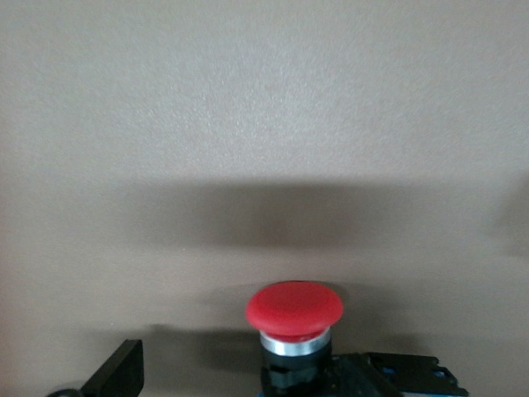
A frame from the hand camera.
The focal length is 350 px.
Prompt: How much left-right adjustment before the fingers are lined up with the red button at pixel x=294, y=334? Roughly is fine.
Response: right 2 cm

